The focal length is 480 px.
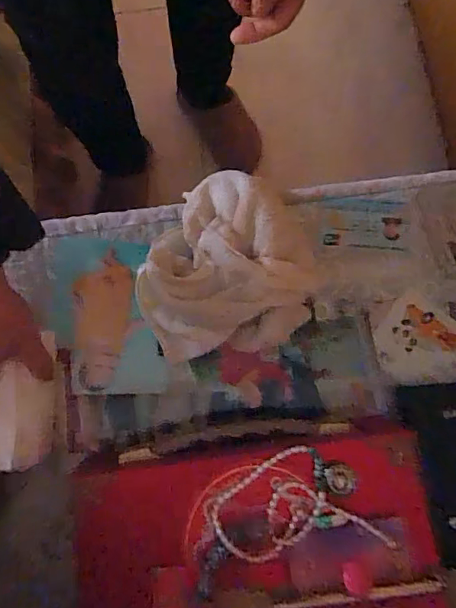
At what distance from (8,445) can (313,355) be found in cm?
26.9

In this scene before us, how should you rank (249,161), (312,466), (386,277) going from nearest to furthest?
(312,466)
(386,277)
(249,161)

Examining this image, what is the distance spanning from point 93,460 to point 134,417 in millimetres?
49

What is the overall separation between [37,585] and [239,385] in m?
0.22

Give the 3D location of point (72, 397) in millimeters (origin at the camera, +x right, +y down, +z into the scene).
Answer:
(-142, 83, 444)

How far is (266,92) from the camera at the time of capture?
40.11 inches

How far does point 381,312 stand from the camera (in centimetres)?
46.6

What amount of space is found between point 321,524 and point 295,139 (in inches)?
33.43

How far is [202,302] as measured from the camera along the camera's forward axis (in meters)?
0.42

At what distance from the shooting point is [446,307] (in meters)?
0.47

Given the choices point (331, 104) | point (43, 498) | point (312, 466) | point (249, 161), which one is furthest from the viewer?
point (331, 104)

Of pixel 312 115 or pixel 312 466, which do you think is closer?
pixel 312 466

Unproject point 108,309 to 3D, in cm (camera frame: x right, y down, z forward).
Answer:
(-11.3, 0.4, 45.4)

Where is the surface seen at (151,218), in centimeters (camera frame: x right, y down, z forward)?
(-7.5, -8.4, 45.8)

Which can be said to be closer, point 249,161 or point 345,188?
point 345,188

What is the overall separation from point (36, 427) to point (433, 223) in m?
0.40

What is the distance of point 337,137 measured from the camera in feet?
3.35

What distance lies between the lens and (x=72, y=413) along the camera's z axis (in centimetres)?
44.2

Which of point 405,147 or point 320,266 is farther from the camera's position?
point 405,147

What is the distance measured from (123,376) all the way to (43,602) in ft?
0.58

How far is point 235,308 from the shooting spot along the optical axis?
405 mm

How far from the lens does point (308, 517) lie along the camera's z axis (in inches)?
14.56

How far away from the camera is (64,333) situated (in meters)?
0.45
